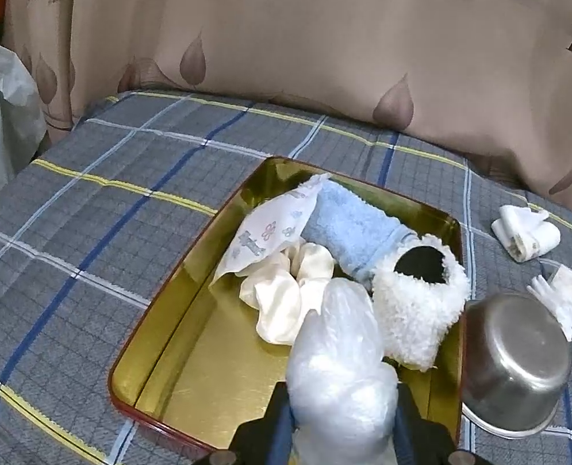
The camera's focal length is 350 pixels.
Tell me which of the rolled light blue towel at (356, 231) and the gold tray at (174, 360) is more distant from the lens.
rolled light blue towel
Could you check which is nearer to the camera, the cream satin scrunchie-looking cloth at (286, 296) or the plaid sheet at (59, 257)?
cream satin scrunchie-looking cloth
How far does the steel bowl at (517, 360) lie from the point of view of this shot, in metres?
0.185
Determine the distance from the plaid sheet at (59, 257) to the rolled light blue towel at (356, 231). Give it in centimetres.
24.9
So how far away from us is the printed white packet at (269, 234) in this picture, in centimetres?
23.7
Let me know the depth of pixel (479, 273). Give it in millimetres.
302
